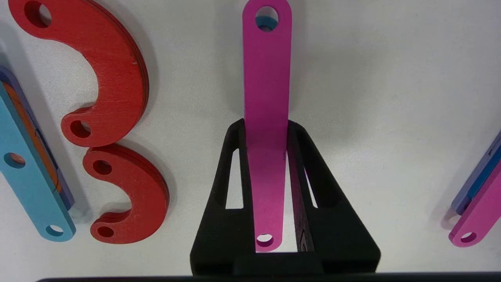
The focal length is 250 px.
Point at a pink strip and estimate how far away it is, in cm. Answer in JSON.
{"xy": [267, 45], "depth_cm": 9.6}
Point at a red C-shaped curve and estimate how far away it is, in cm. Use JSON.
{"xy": [115, 165], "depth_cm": 13.3}
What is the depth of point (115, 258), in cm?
17.9
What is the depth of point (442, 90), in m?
0.125
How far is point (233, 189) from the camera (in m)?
0.152
